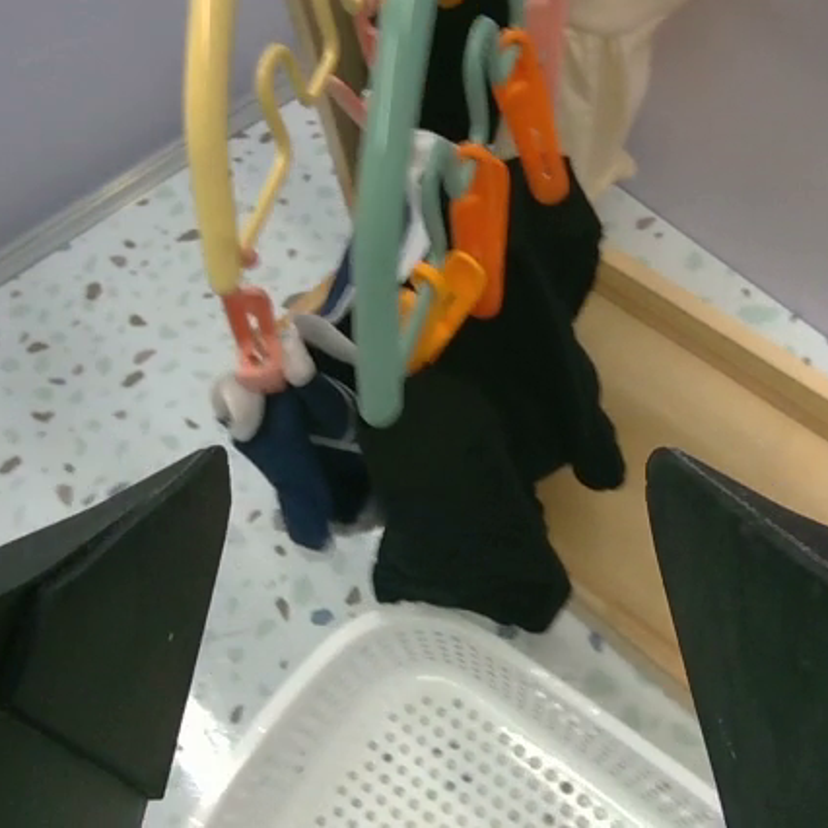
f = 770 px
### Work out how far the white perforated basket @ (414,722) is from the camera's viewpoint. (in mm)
roughly 497 millimetres

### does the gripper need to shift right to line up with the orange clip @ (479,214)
yes

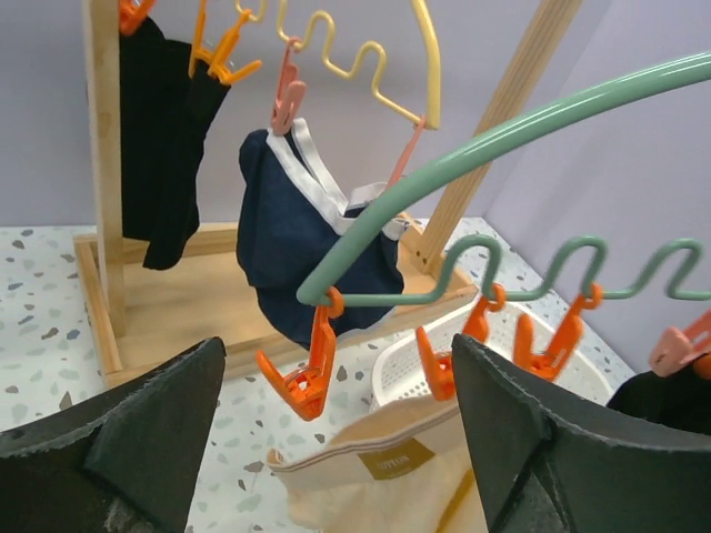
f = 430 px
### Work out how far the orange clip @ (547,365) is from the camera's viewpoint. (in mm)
roughly 201 millimetres

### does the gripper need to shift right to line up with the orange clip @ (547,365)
yes

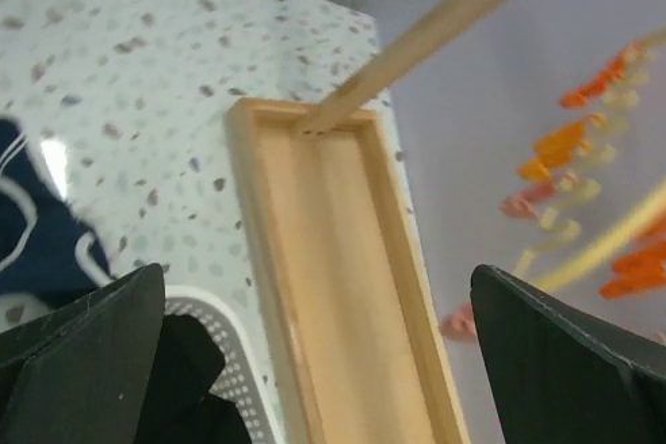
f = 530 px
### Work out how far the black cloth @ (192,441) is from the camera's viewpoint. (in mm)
roughly 461 millimetres

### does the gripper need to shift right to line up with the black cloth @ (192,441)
no

